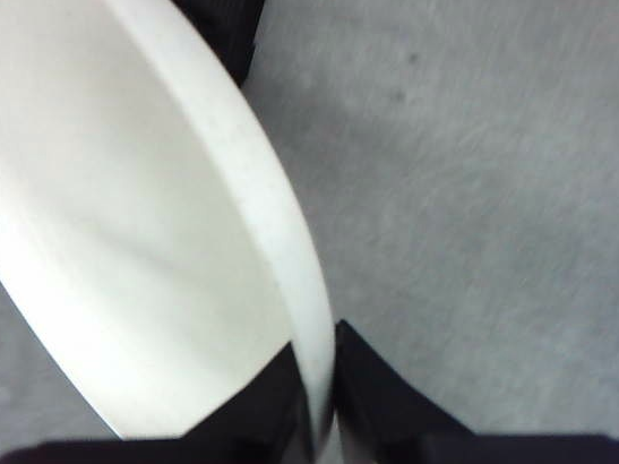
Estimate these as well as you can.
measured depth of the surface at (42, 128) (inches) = 6
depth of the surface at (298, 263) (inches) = 4
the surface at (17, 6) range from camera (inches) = 5
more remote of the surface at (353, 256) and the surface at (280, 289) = surface at (353, 256)
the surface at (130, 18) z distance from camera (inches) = 3
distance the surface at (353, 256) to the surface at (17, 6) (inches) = 10
